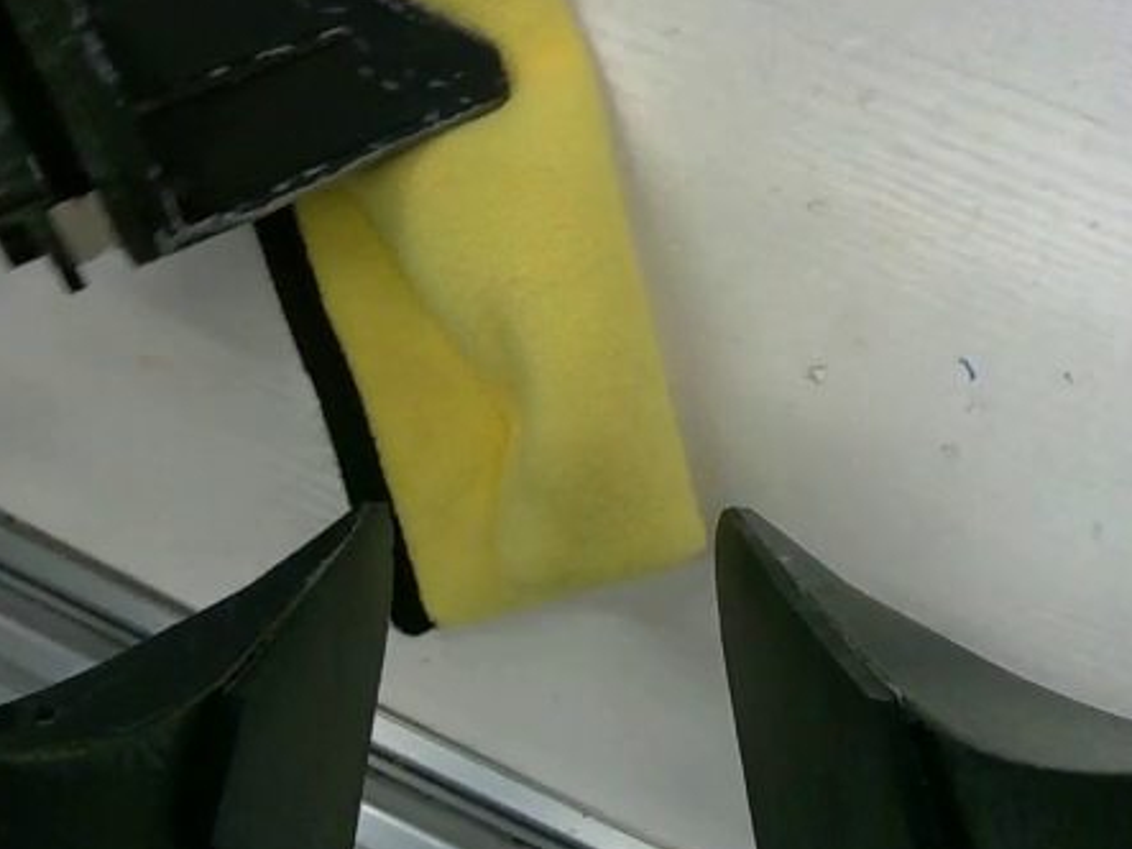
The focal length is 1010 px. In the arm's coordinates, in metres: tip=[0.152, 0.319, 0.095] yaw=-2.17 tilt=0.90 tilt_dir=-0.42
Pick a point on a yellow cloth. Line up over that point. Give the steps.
Yellow cloth: at (476, 267)
Going straight down, the gripper lands at: (620, 501)
Error right in the picture: about -0.028 m
Error up in the picture: about 0.048 m
Picture right, in the arm's axes = (cos(yaw), sin(yaw)) = (cos(-2.17), sin(-2.17)) = (-0.564, -0.826)
Picture up, in the arm's axes = (-sin(yaw), cos(yaw)) = (0.826, -0.564)
Move = error right * picture right + error up * picture up = -0.028 * (-0.564, -0.826) + 0.048 * (0.826, -0.564) = (0.055, -0.004) m
New position = tip + move = (0.152, 0.319) + (0.055, -0.004) = (0.207, 0.315) m
Distance to move = sqrt(0.055^2 + (-0.004)^2) = 0.055 m
Already lined up (within 0.02 m)? 0.055 >= 0.02, so no
